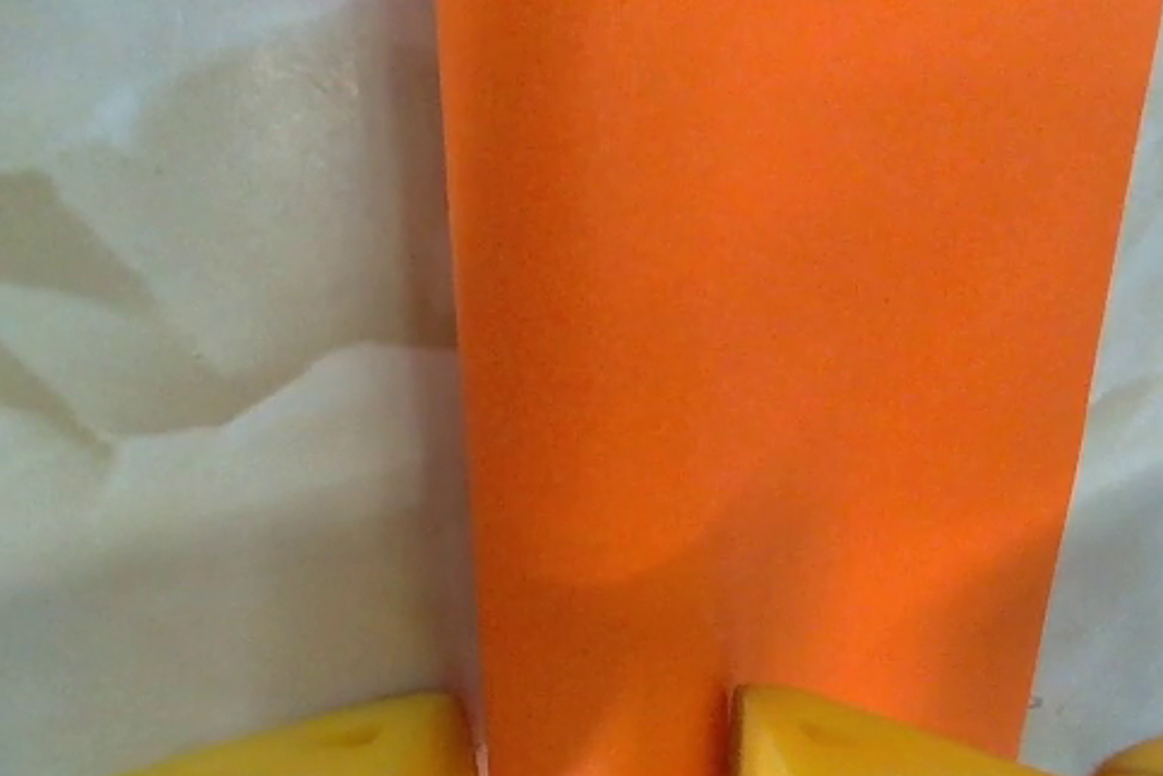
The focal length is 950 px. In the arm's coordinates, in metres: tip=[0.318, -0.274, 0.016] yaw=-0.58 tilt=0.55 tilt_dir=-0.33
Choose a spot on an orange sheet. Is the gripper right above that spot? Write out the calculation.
Orange sheet: pixel (798, 63)
Going straight down, the gripper lands at: (585, 727)
Offset right in the picture ≈ 0.021 m
Offset up in the picture ≈ 0.063 m
Picture right, in the arm's axes = (cos(yaw), sin(yaw)) = (cos(-0.58), sin(-0.58)) = (0.836, -0.548)
Picture up, in the arm's axes = (-sin(yaw), cos(yaw)) = (0.548, 0.836)
Move = offset right × picture right + offset up × picture up = 0.021 × (0.836, -0.548) + 0.063 × (0.548, 0.836) = (0.052, 0.041) m
Goal = tip + move = (0.318, -0.274) + (0.052, 0.041) = (0.370, -0.233) m
Distance to move = √(0.052² + 0.041²) = 0.066 m
Lined up (within 0.02 m)? 0.066 ≥ 0.02, so no
